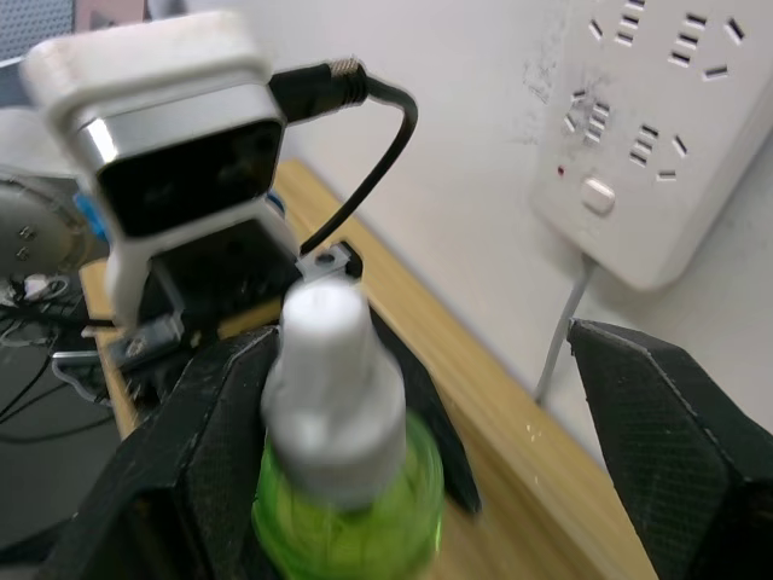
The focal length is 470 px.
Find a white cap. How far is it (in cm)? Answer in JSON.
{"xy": [333, 395], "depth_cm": 8.3}
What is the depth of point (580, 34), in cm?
20.2
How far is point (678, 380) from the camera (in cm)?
7.0
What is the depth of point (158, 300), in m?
0.14
